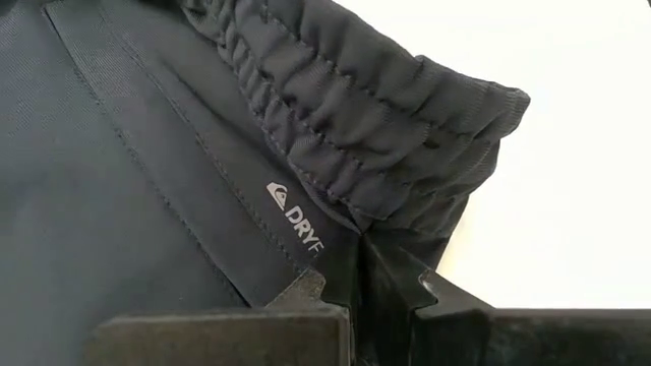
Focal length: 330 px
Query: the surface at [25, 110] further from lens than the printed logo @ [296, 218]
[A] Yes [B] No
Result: [A]
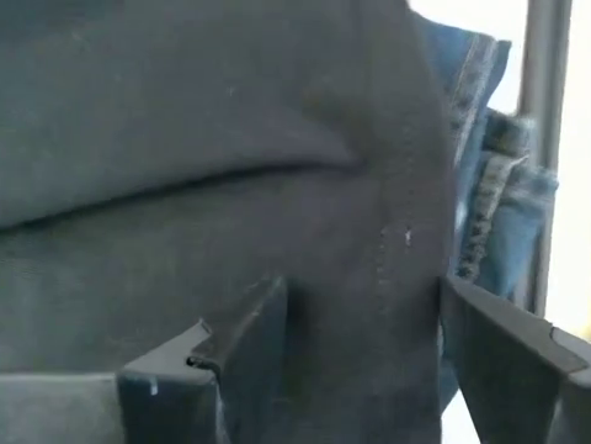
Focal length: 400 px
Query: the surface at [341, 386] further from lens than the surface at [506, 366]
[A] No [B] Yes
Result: [B]
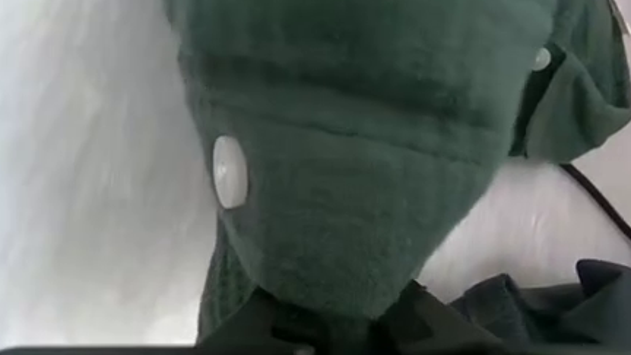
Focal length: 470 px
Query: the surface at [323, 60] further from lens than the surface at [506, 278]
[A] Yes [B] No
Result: [B]
